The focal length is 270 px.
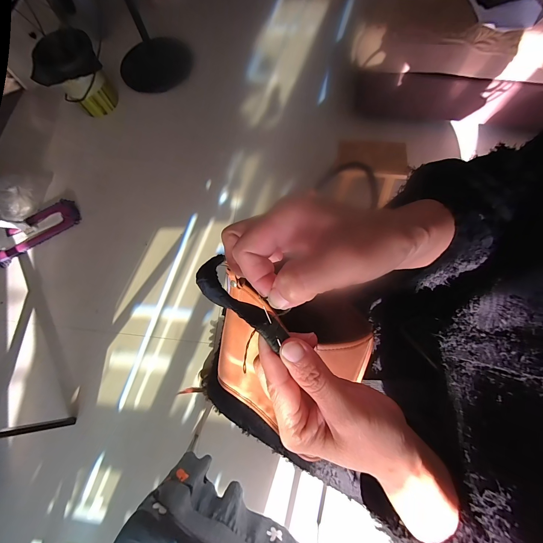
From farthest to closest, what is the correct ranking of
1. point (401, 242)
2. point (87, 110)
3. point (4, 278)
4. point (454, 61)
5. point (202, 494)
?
1. point (87, 110)
2. point (4, 278)
3. point (454, 61)
4. point (202, 494)
5. point (401, 242)

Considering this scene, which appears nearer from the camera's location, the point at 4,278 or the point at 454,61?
the point at 454,61

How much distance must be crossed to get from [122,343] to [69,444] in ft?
1.139

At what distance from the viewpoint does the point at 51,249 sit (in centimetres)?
114.3

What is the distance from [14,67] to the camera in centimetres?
125.0

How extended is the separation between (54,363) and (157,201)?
0.738 meters

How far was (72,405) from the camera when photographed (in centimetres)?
96.9

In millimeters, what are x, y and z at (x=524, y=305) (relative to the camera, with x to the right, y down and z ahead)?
(174, 22, 191)

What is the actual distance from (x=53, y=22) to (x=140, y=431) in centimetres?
203.9

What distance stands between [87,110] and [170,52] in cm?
56.9

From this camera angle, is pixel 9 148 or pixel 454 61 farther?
pixel 9 148

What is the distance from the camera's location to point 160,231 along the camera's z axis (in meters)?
1.153

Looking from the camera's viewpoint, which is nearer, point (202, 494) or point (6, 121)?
point (202, 494)

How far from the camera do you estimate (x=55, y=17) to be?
136.5 centimetres

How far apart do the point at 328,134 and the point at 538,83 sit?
2.498 feet

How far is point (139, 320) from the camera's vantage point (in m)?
1.048

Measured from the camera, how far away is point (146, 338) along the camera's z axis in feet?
3.400

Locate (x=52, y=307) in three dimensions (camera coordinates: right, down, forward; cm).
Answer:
(-88.6, 14.2, 108.4)

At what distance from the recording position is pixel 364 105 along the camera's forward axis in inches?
45.42

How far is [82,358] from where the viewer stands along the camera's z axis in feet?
3.354

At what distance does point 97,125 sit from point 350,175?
1.295 m

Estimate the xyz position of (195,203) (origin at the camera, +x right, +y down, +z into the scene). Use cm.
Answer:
(-33.3, -30.2, 116.6)

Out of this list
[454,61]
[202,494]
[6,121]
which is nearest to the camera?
[202,494]
